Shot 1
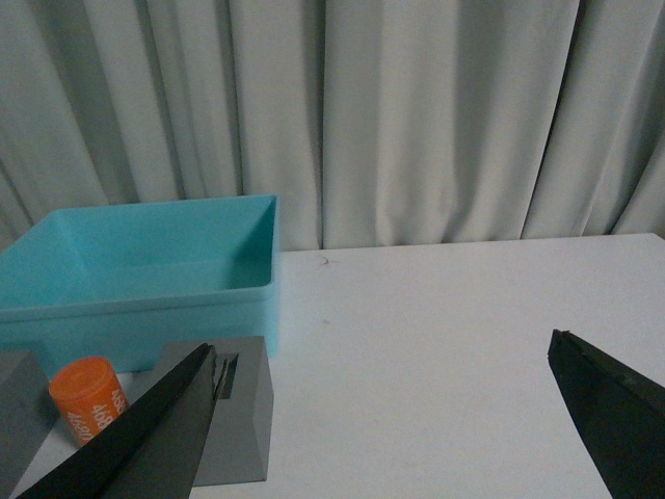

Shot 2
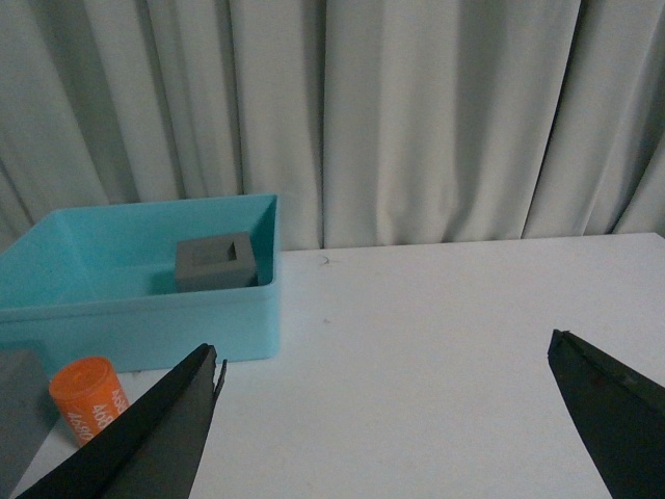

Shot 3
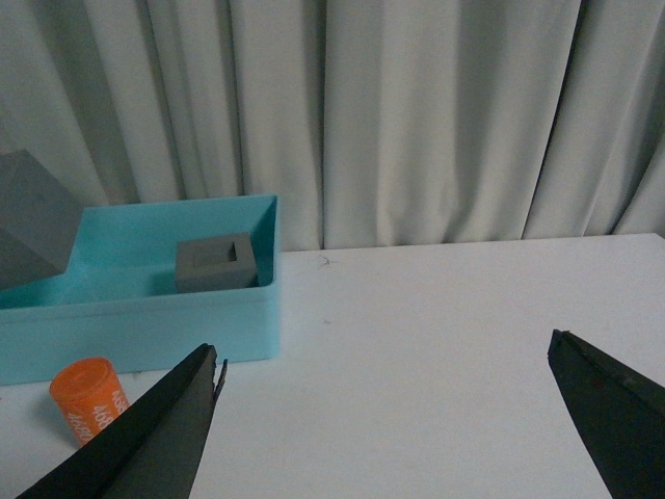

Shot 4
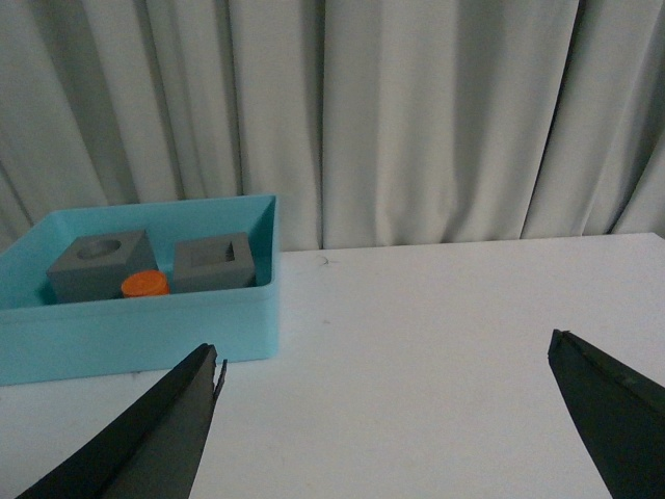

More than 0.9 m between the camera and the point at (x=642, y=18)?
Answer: no
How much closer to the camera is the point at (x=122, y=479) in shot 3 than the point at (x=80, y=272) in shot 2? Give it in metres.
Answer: 0.532
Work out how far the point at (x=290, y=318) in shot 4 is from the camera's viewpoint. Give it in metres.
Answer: 0.514
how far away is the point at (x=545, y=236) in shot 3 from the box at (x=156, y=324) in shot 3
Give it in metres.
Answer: 0.583
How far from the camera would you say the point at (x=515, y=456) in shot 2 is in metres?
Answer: 0.350
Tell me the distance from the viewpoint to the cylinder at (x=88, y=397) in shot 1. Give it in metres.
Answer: 0.320
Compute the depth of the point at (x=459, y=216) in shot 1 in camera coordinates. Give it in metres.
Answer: 0.644
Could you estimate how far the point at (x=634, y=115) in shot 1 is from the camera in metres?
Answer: 0.558
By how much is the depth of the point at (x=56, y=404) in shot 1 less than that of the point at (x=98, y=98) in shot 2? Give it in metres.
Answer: 0.208
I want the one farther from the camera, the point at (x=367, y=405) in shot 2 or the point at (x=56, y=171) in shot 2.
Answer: point at (x=56, y=171) in shot 2
